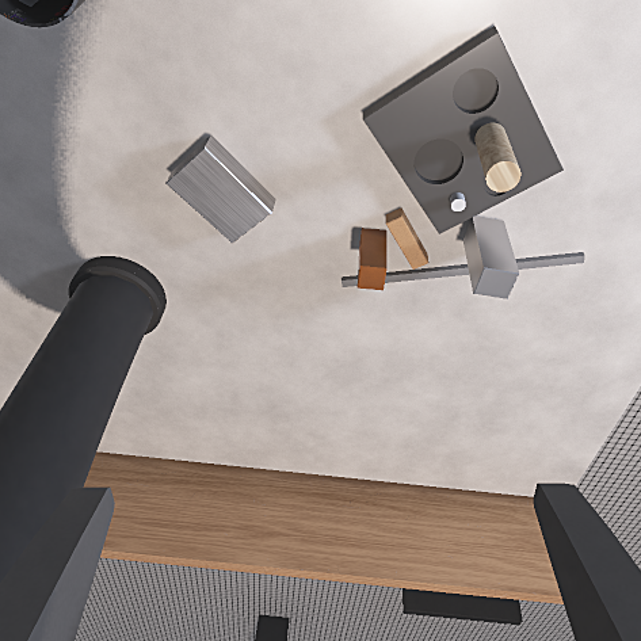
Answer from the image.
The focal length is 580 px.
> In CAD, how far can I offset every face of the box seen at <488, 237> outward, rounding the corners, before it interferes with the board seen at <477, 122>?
About 6 millimeters.
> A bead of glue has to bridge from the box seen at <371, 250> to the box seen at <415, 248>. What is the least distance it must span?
About 6 millimeters.
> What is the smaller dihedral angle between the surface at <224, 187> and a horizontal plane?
About 0 degrees.
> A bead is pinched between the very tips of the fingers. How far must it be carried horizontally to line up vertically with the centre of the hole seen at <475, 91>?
About 94 millimeters.
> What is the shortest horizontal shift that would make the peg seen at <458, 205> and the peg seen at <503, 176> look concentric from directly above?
About 55 millimeters.
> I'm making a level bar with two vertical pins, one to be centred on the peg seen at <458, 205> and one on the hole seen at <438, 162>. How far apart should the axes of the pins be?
About 36 millimeters.
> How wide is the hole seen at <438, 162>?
About 38 millimeters.
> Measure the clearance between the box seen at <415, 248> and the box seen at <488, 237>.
About 33 millimeters.
